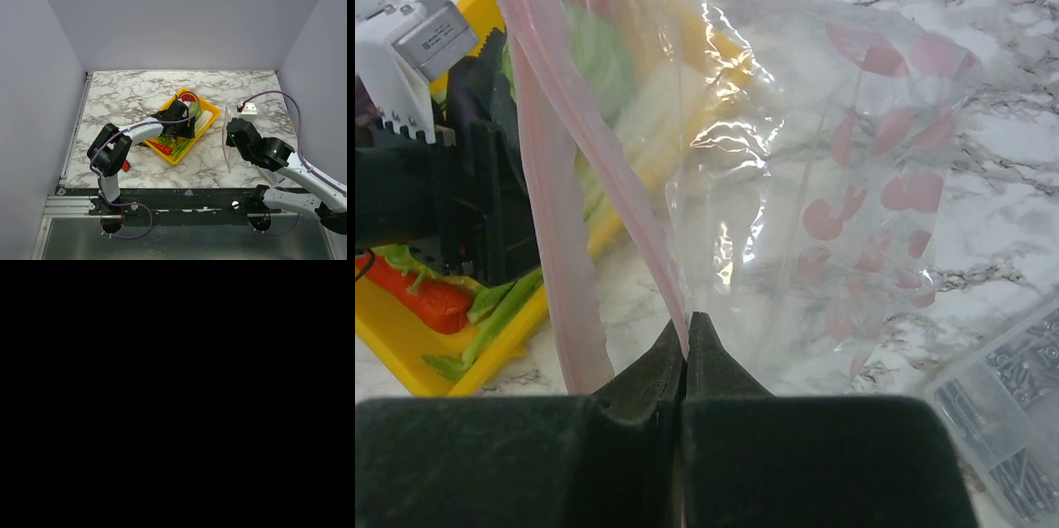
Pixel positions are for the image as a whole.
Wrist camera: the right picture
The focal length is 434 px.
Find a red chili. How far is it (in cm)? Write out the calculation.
Position in the image: (432, 303)
Opposite edges: (371, 280), (467, 315)
Size in the image = √((467 - 371)² + (315 - 280)²) = 102 px
True size ≈ 9.1 cm
Depth = focal length × true size / size in the image = 434 × 9.1 / 102 = 38.7 cm
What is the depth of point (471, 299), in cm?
37.8
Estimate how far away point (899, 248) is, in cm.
37.4
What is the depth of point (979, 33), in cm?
39.9
